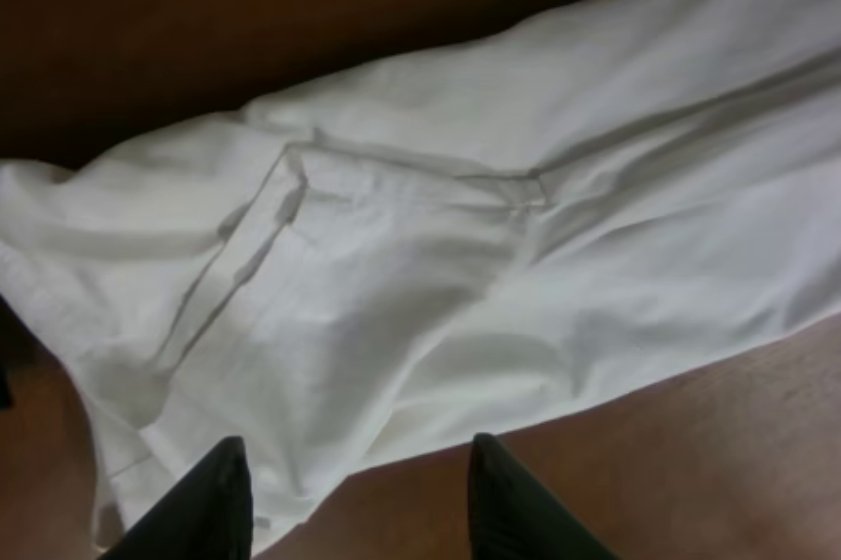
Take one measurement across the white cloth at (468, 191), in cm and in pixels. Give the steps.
Actual size ≈ 17.4 cm
Edge pixels: (431, 52), (530, 424)
Apparent size = sqrt((530 - 431)^2 + (424 - 52)^2) = 385 px
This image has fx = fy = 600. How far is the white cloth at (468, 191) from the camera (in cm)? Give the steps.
Distance from the camera = focal length * actual size / apparent size = 600 * 17.4 / 385 = 27.1 cm
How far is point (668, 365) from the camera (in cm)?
28.0
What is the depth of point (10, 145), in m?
0.245
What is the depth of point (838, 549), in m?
0.306
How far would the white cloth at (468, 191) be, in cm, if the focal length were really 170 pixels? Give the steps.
Distance from the camera = focal length * actual size / apparent size = 170 * 17.4 / 385 = 7.7 cm
